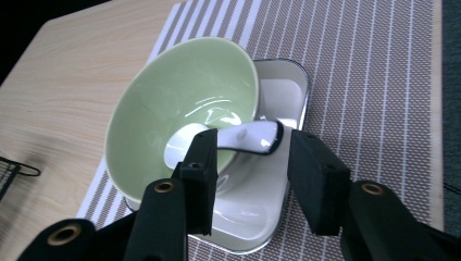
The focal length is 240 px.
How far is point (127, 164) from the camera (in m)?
0.171
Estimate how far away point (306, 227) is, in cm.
15.6
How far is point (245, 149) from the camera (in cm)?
11.0
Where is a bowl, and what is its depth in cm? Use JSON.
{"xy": [196, 86], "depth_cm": 20.1}
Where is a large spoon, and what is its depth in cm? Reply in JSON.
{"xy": [253, 137], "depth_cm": 11.0}
